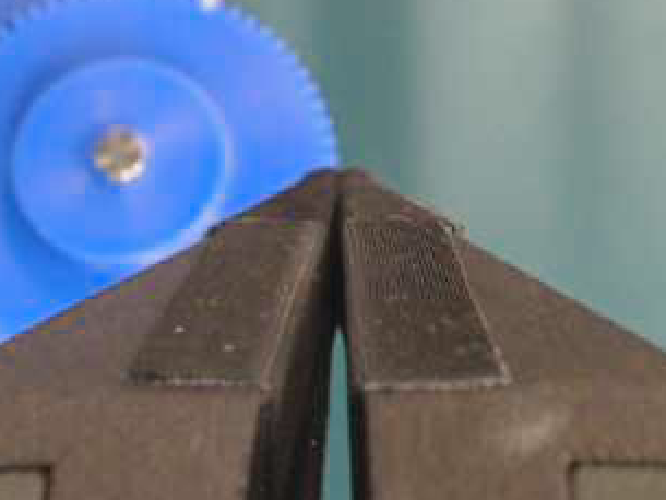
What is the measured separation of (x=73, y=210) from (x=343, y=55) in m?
0.136

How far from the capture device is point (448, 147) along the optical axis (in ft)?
1.353

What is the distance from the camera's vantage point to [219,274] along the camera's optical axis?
0.414 ft

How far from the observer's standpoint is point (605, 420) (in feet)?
0.301

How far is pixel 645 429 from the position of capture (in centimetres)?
9.1

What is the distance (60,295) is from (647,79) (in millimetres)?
199

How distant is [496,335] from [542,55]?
32.9cm

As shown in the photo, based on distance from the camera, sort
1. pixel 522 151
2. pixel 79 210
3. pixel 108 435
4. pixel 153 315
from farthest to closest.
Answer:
pixel 522 151
pixel 79 210
pixel 153 315
pixel 108 435

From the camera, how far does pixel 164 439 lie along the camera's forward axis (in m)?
0.094

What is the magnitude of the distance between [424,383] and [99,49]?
0.260 meters

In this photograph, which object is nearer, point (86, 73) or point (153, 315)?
point (153, 315)

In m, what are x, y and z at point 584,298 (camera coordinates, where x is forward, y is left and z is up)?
(0.390, -0.070, -0.013)

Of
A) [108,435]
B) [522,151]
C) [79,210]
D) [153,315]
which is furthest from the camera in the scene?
[522,151]

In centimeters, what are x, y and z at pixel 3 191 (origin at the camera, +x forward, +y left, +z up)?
(32.8, 7.7, 1.4)

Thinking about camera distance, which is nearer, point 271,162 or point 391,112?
point 271,162

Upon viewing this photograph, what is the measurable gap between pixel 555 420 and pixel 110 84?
25.2 cm

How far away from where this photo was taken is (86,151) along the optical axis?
32.1 cm

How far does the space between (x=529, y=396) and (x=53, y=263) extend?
23.7cm

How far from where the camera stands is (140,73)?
33.0cm

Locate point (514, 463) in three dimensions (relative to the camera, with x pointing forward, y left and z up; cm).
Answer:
(9.0, -1.2, -1.4)

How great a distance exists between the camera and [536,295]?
11.7cm

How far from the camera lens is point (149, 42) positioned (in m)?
0.343

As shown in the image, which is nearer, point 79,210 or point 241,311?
point 241,311
